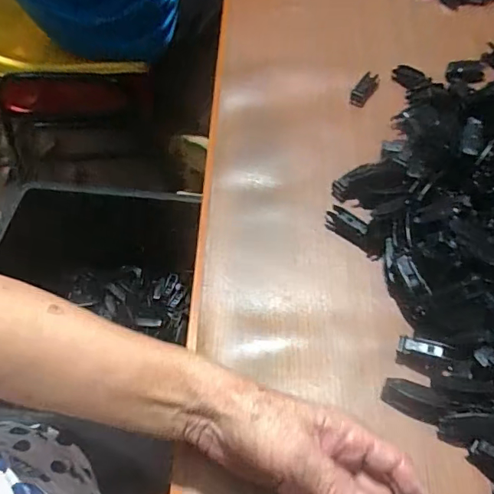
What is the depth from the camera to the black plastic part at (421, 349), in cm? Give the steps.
Edge pixels: (397, 344), (451, 353)
Actual size across the view ≈ 4.4 cm
Size in the image = √((451 − 397)² + (353 − 344)²) = 55 px
Focal length ≈ 460 px
Distance from the camera = focal length × actual size / size in the image = 460 × 4.4 / 55 = 36.8 cm
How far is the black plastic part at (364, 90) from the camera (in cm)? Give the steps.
Edge pixels: (376, 74), (351, 105)
Actual size across the view ≈ 4.7 cm
Size in the image = √((376 − 351)² + (105 − 74)²) = 40 px
Distance from the camera = focal length × actual size / size in the image = 460 × 4.7 / 40 = 54.0 cm
